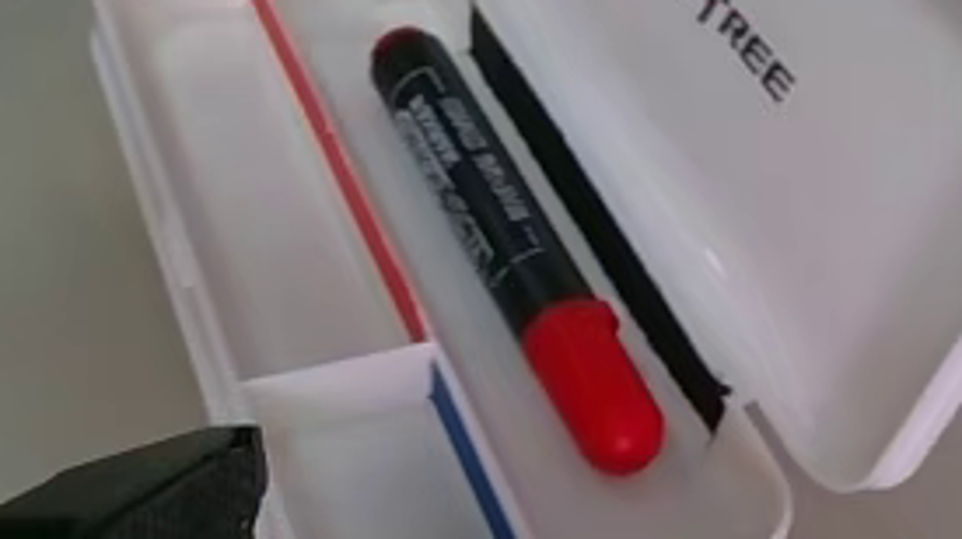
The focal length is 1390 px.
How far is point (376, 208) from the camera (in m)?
0.28
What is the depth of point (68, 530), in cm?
7.3
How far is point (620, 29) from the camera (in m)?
0.27
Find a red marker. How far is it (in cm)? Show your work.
Pixel: (564, 327)
Edges: (479, 273), (552, 230)
Size in pixels = √((552 − 479)² + (273 − 230)²) = 85 px
True size ≈ 1.7 cm
Distance from the camera = focal length × true size / size in pixels = 1390 × 1.7 / 85 = 27.8 cm
